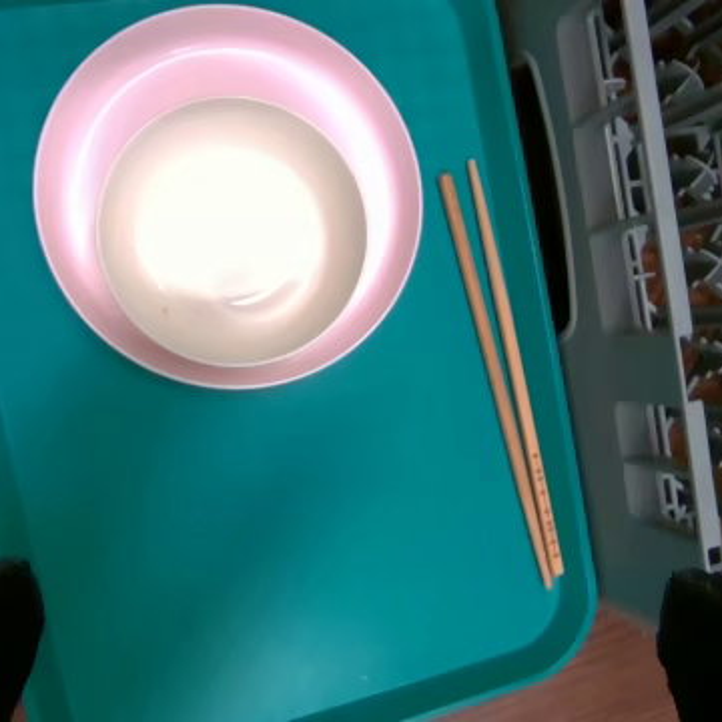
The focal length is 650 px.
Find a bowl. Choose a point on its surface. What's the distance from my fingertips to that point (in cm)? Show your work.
Where the fingertips would meet: pixel (345, 593), depth ~ 9.5 cm
Bowl: pixel (205, 53), depth ~ 32.3 cm
Forward = object depth - fingertip depth = 32.3 - 9.5 = 22.8 cm
Right of the fingertips ~ -7.2 cm
Down from the fingertips ~ -18.8 cm
Straight-line distance = sqrt(forward**2 + right**2 + down**2) = sqrt(22.8**2 + (-7.2)**2 + (-18.8)**2) = 30.4 cm
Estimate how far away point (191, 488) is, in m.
0.335
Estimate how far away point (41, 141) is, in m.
0.297
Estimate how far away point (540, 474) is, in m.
0.369
